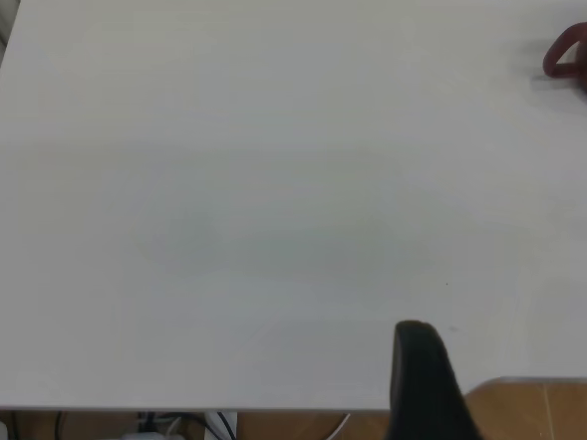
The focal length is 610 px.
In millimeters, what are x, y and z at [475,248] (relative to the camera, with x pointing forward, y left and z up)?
(495, -148, -23)

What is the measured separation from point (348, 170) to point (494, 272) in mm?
148

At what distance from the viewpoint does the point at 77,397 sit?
0.46 meters

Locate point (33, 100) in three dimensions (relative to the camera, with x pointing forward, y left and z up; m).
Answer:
(0.576, 0.241, 0.112)

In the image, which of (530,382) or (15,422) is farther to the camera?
(15,422)

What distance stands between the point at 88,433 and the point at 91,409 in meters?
1.03

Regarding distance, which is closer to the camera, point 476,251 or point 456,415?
point 456,415

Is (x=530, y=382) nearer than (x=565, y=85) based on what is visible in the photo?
Yes

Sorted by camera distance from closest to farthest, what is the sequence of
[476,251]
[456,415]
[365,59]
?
[456,415]
[476,251]
[365,59]

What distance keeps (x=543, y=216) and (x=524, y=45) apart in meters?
0.18

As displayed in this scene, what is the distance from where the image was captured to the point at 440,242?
1.635ft

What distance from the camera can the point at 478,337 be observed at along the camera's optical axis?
0.46 metres

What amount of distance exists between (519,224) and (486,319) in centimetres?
8.8

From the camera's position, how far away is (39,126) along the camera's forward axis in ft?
1.85

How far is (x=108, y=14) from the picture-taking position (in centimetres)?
61.9

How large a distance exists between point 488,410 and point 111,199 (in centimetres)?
114.6

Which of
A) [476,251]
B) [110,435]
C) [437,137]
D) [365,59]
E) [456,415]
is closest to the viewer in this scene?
[456,415]

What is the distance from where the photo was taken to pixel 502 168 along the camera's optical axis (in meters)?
0.53

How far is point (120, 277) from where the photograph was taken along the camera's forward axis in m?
0.50

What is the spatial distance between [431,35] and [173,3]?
257mm

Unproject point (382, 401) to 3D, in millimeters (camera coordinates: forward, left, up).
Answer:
(446, -65, -133)

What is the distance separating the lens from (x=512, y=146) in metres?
0.53

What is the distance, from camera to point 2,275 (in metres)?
0.50
